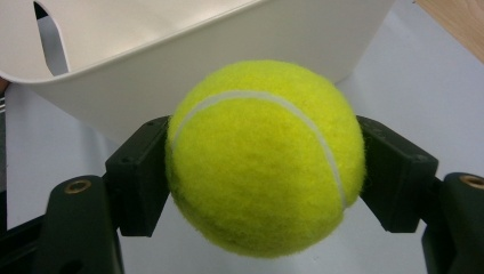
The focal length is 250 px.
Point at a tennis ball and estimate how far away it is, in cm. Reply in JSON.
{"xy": [265, 155], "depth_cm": 6.8}
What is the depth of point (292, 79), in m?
0.075
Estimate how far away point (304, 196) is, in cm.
6.9
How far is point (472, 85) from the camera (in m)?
0.252
